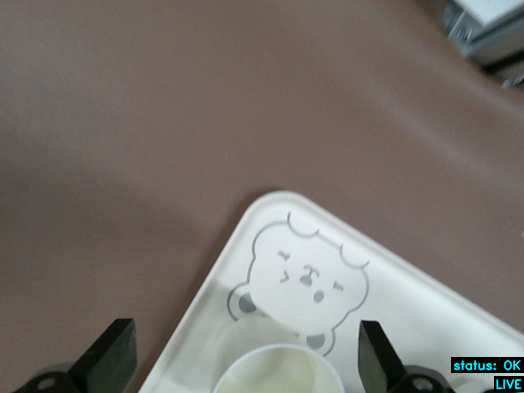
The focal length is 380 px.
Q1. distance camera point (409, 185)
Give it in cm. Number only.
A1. 30.8

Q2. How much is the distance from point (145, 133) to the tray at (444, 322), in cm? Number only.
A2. 27.9

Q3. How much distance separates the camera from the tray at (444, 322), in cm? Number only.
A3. 30.8

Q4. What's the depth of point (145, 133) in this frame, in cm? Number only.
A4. 27.0

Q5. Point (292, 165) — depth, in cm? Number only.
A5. 29.0

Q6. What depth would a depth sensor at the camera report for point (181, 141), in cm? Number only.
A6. 27.4

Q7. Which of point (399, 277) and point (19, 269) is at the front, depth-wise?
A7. point (19, 269)

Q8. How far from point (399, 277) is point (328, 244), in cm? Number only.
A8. 6.7

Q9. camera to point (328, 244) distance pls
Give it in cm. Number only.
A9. 28.9

